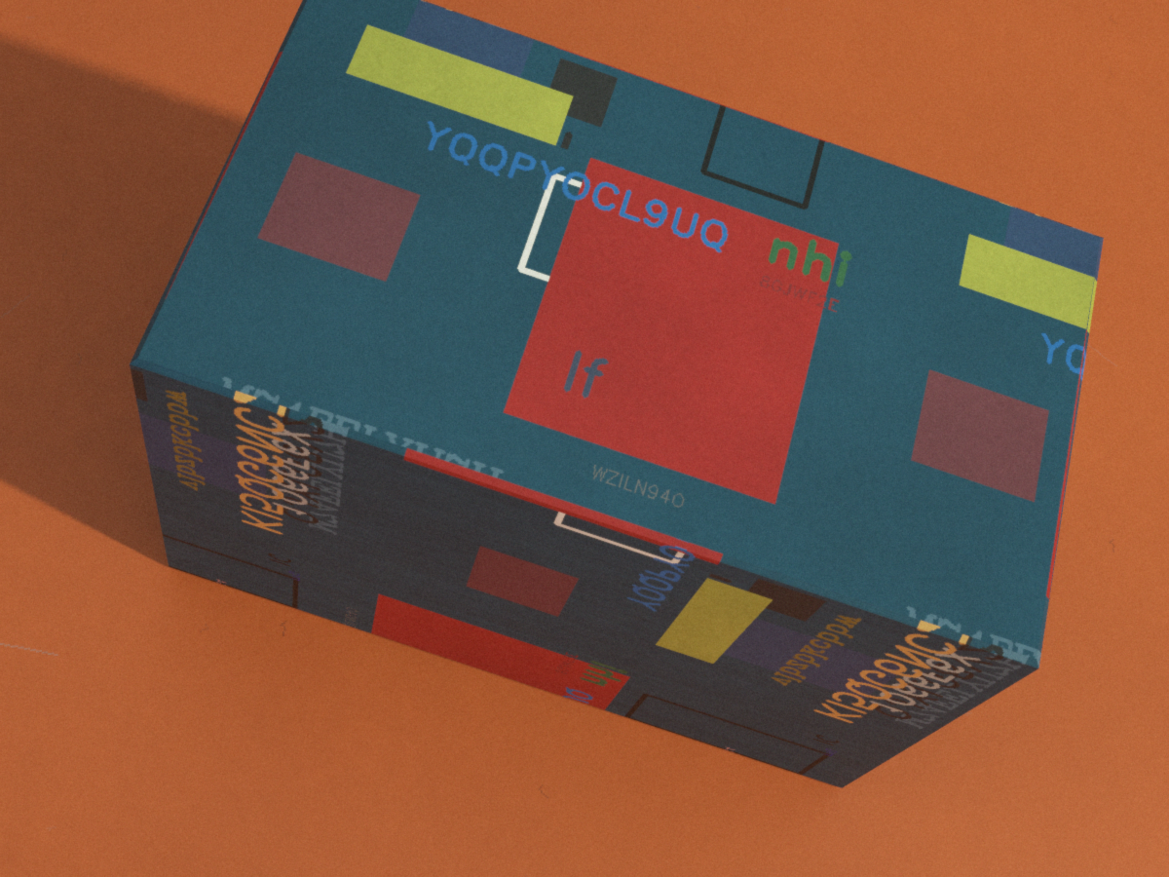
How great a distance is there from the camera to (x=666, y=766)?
25.6cm

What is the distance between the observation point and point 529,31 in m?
0.313

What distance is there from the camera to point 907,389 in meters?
0.204

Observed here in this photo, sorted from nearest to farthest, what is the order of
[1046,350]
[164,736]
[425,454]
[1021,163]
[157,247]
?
[425,454]
[1046,350]
[164,736]
[157,247]
[1021,163]

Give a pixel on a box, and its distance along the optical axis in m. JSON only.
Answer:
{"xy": [618, 392], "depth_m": 0.196}

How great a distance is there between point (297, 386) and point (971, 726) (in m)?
0.142

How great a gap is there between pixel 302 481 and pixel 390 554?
0.069 feet

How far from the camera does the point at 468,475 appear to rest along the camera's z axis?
0.618ft

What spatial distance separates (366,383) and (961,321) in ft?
0.267

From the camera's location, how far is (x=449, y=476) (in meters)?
0.190

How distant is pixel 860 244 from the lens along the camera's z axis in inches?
8.35

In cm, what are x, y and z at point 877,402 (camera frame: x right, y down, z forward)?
(3.8, -0.5, 20.2)

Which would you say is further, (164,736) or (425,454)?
(164,736)

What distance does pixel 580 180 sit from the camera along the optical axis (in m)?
0.208

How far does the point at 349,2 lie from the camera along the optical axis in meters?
0.213

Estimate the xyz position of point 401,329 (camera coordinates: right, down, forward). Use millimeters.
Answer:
(-23, -14, 194)

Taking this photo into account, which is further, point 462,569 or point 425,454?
point 462,569

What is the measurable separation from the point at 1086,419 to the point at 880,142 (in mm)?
70
